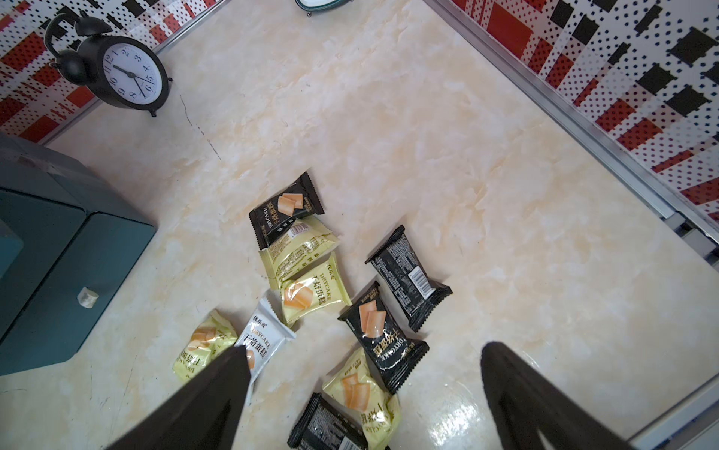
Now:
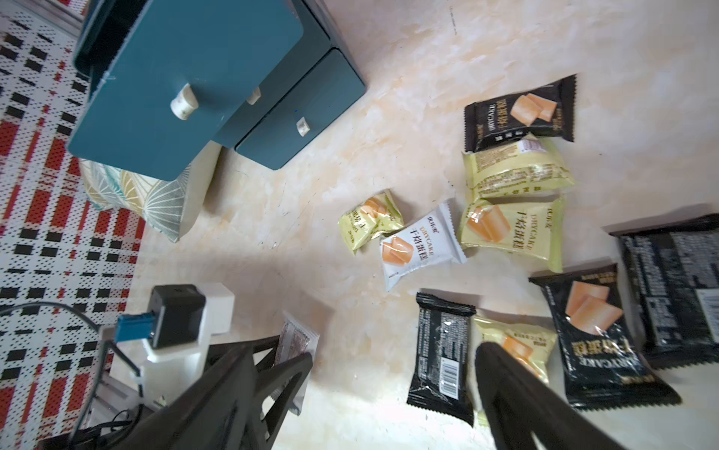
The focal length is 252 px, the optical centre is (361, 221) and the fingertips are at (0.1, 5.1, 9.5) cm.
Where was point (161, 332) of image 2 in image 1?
out of view
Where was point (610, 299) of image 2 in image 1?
[378, 307]
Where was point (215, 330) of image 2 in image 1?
out of view
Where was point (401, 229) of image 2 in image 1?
[236, 341]
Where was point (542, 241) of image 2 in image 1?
[334, 289]
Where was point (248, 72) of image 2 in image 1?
out of view
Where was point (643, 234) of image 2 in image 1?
[377, 255]
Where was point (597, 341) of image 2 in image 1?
[383, 339]
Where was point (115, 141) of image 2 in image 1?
out of view
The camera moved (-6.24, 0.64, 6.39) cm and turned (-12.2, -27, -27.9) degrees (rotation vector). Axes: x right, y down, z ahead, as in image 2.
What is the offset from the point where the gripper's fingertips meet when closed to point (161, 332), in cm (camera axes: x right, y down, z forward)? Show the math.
In image 1: out of view, so can't triangulate
Estimated depth: about 15.7 cm
Right of the camera: about -12.5 cm
Down from the camera: about 6.4 cm
Offset = (right, down, depth) - fingertips = (-12.5, 6.4, 15.7) - (0.1, 5.1, 9.5) = (-12.6, 1.3, 6.2) cm
Would closing now pinch that exact spot? no
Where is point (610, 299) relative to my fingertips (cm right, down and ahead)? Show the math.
In image 1: (378, 307)
Lens distortion: small
With the camera's turn undone = (378, 307) rotated by (12.2, 27, 27.9) degrees = (467, 285)
Parallax in x = 467 - 610 = -143 px
Pixels from centre = 467 - 361 = 106 px
Depth = (focal length * move right - pixels from centre * move ahead) / parallax = (252 * (-6.24) - 106 * 6.39) / (-143) = (-1572.48 - 677.34) / (-143) = -2249.82 / (-143) = 15.7 cm
Right of the camera: about 15.6 cm
Down from the camera: about 4.6 cm
Offset = (right, down, depth) - fingertips = (15.6, 4.6, 15.7) - (0.1, 5.1, 9.5) = (15.5, -0.5, 6.2) cm
Would closing now pinch that exact spot? no
